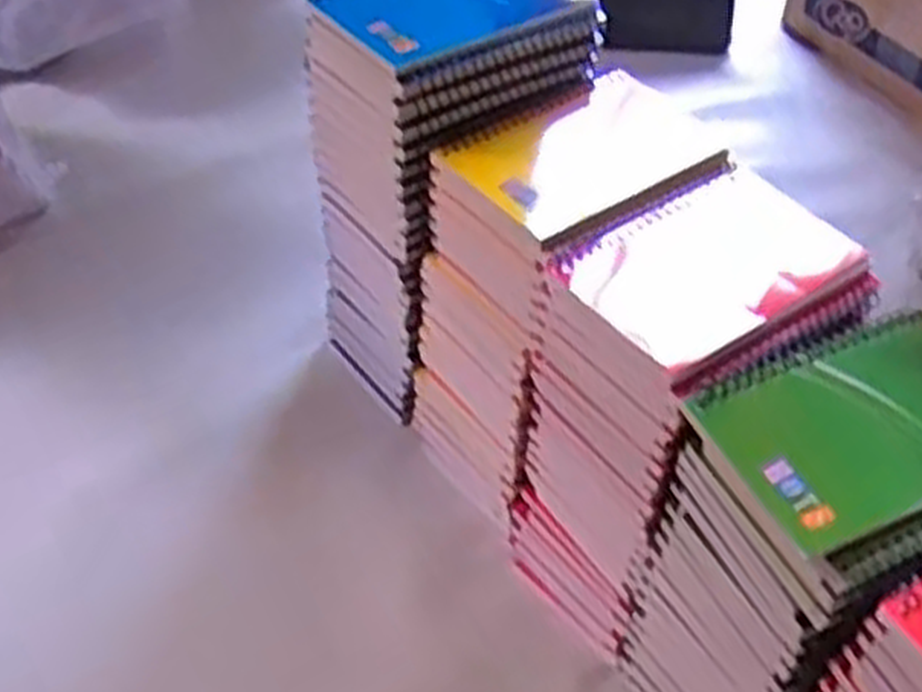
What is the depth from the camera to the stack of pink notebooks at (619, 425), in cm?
59.6
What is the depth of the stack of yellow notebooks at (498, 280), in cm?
64.5
